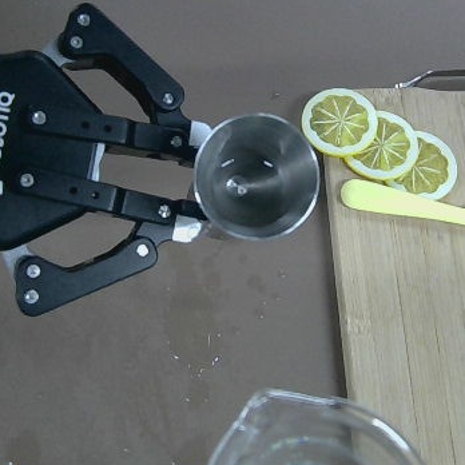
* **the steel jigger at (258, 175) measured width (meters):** 0.049
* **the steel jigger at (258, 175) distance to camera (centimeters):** 26.2
